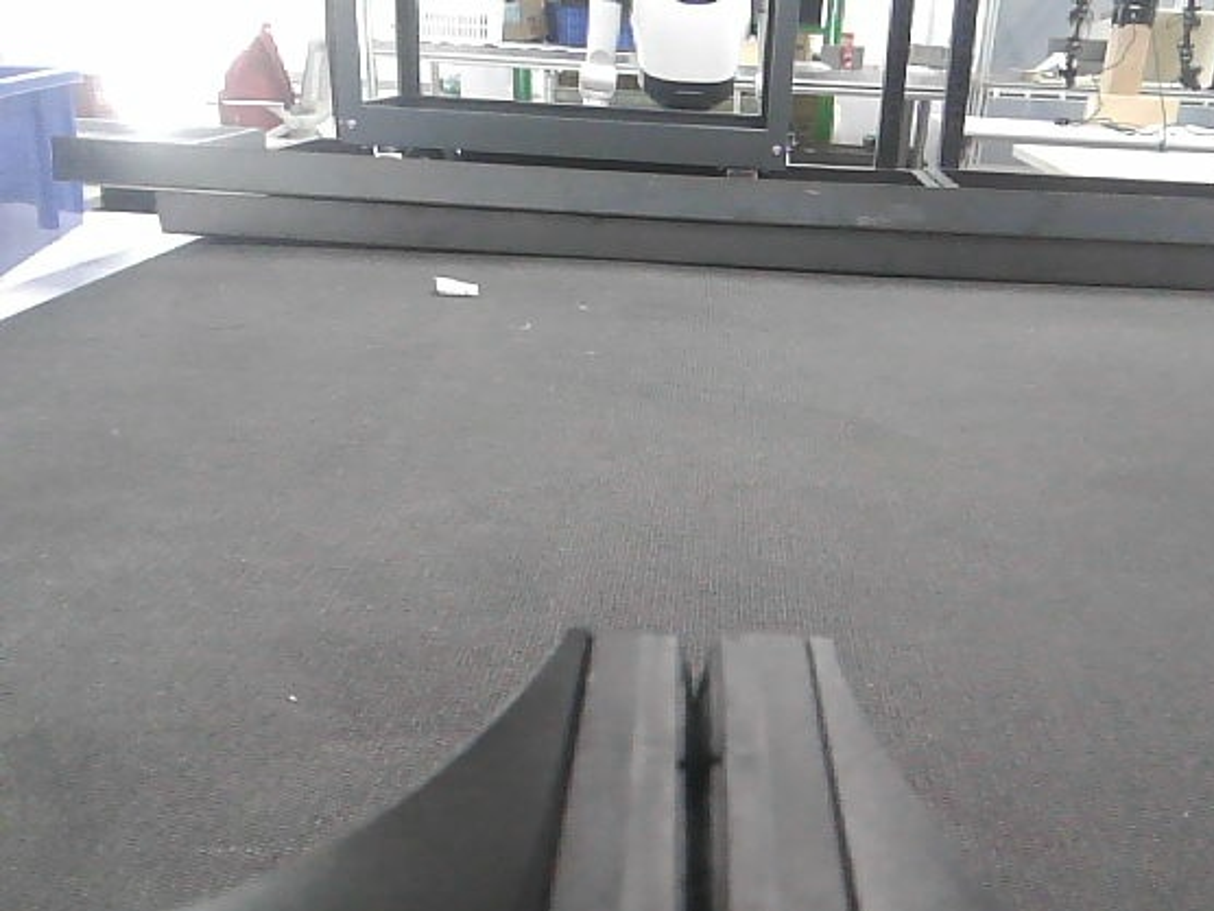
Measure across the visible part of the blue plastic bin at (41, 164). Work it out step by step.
Physical size ≈ 14.8 cm
Edge pixels: (41, 71), (41, 247)
Size in the image = 247 − 71 = 176 px
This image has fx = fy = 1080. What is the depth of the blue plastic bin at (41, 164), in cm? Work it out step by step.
Depth = focal length × physical size / size in the image = 1080 × 14.8 / 176 = 90.8 cm
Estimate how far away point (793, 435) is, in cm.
58.3
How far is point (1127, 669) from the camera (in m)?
0.385
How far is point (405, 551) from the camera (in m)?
0.439
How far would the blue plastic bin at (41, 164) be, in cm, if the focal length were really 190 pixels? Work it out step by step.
Depth = focal length × physical size / size in the image = 190 × 14.8 / 176 = 16.0 cm
